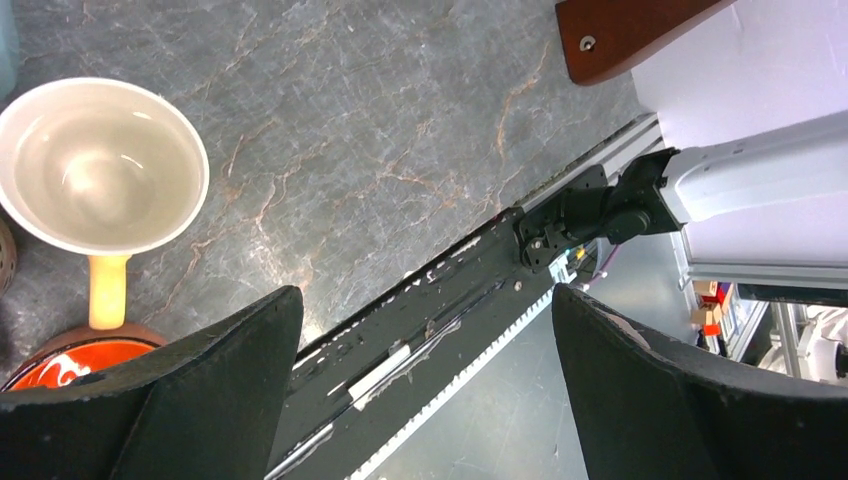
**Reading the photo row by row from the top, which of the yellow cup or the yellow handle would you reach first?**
The yellow cup

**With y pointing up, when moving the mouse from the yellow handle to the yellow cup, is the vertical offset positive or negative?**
Positive

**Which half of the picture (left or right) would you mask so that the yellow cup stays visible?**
Right

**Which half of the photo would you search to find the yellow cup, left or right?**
Left

